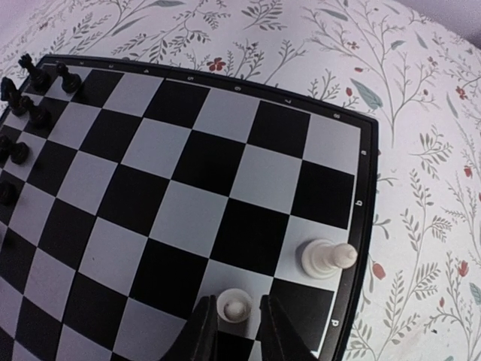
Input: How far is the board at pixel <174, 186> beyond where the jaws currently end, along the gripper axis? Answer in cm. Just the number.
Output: 5.1
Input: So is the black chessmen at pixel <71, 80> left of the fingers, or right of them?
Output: left
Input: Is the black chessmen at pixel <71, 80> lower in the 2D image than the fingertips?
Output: no
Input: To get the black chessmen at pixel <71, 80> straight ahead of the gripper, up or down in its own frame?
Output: up
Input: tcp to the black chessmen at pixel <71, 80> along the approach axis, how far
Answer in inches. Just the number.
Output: 3.9
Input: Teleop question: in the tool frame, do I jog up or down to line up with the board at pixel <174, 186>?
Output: up
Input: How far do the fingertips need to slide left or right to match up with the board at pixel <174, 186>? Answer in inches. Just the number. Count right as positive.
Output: -1.3
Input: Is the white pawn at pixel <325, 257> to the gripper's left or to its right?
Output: right
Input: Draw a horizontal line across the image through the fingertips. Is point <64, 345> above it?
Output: no
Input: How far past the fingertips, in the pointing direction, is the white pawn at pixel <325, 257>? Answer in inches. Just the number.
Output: 0.6
